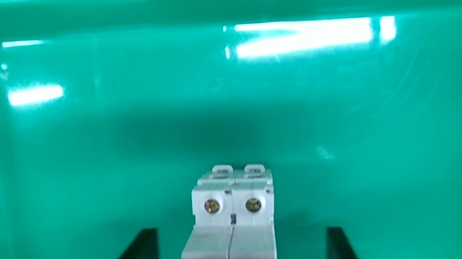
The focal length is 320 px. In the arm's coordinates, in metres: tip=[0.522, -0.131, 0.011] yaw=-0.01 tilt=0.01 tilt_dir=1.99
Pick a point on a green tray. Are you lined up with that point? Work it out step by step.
Green tray: pixel (358, 70)
Where the gripper would land: (242, 236)
Gap right in the image ≈ 0.063 m
Gap up in the image ≈ 0.085 m
Image right, in the arm's axes = (cos(yaw), sin(yaw)) = (cos(-0.01), sin(-0.01)) = (1.000, -0.010)
Image up, in the arm's axes = (-sin(yaw), cos(yaw)) = (0.010, 1.000)
Move = gap right × image right + gap up × image up = 0.063 × (1.000, -0.010) + 0.085 × (0.010, 1.000) = (0.064, 0.084) m
Goal = tip + move = (0.522, -0.131) + (0.064, 0.084) = (0.586, -0.047) m
Distance to move = √(0.064² + 0.084²) = 0.106 m
Lined up (within 0.02 m)? 0.106 ≥ 0.02, so no
